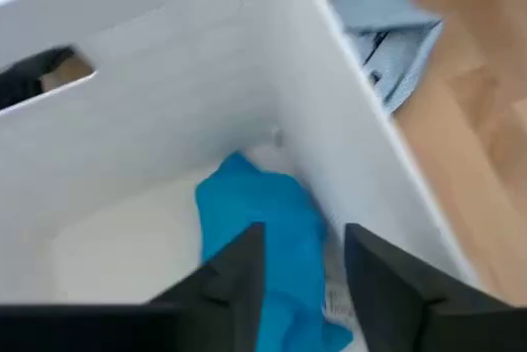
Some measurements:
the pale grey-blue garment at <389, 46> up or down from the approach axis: up
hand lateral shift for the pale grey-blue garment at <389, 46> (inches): 4.1 to the right
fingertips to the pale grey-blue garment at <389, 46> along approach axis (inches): 10.3
